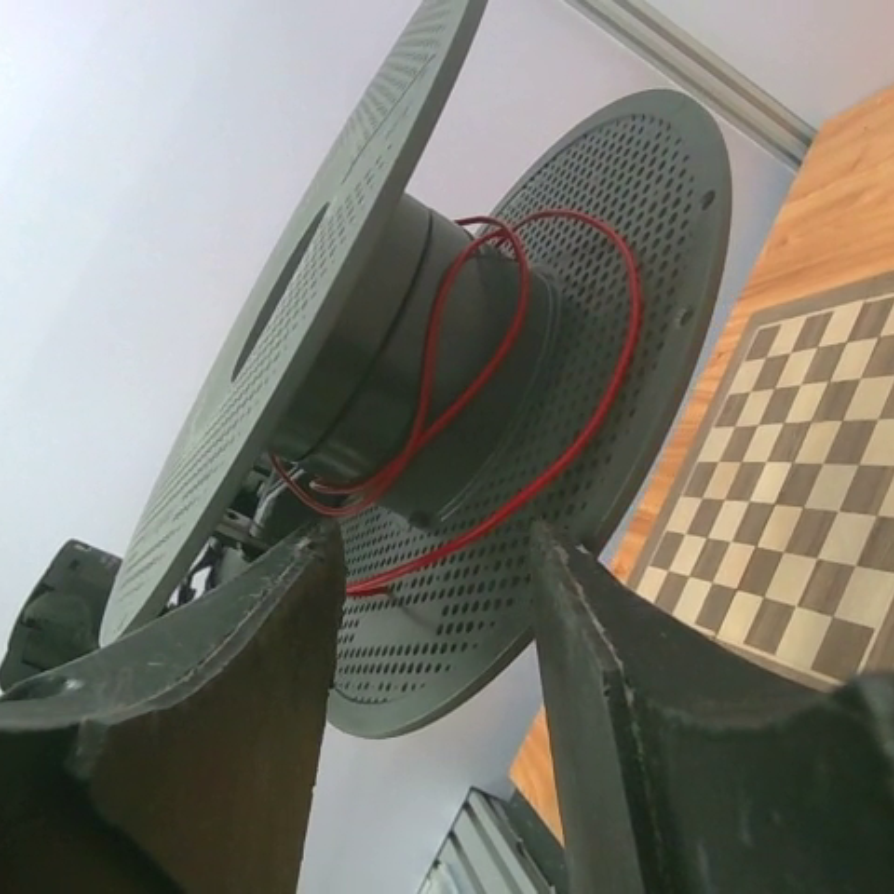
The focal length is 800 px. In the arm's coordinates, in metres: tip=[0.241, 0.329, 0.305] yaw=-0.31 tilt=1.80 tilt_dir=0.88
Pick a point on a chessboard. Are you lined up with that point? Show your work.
Chessboard: pixel (824, 544)
Going straight down, the gripper lands: right of the picture
Error right in the picture ~ -0.037 m
Error up in the picture ~ 0.269 m
Picture right, in the arm's axes = (cos(yaw), sin(yaw)) = (cos(-0.31), sin(-0.31)) = (0.952, -0.305)
Picture up, in the arm's axes = (-sin(yaw), cos(yaw)) = (0.305, 0.952)
Move = error right * picture right + error up * picture up = -0.037 * (0.952, -0.305) + 0.269 * (0.305, 0.952) = (0.047, 0.267) m
Goal = tip + move = (0.241, 0.329) + (0.047, 0.267) = (0.288, 0.596) m
Distance to move = sqrt(0.047**2 + 0.267**2) = 0.271 m
Lined up (within 0.02 m)? 0.271 >= 0.02, so no
